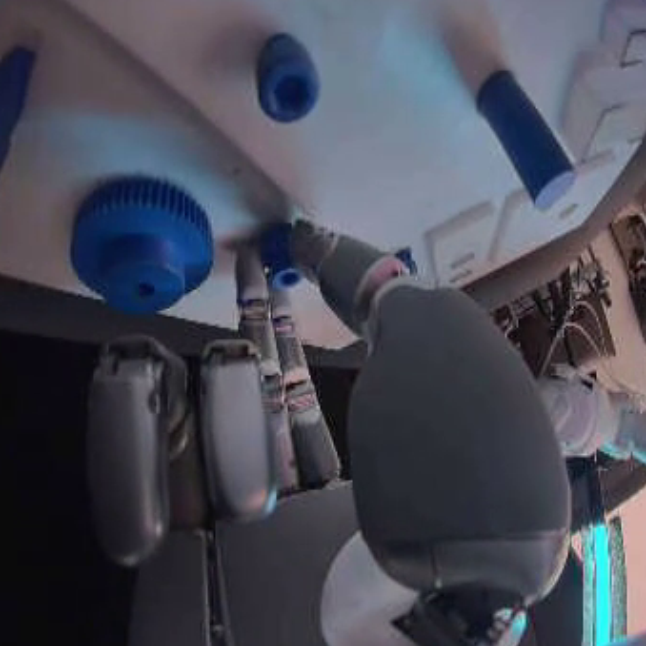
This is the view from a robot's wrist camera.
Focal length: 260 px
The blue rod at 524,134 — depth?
5.4cm

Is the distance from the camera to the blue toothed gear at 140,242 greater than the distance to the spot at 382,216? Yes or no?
No

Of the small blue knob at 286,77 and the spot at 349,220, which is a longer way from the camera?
The spot at 349,220

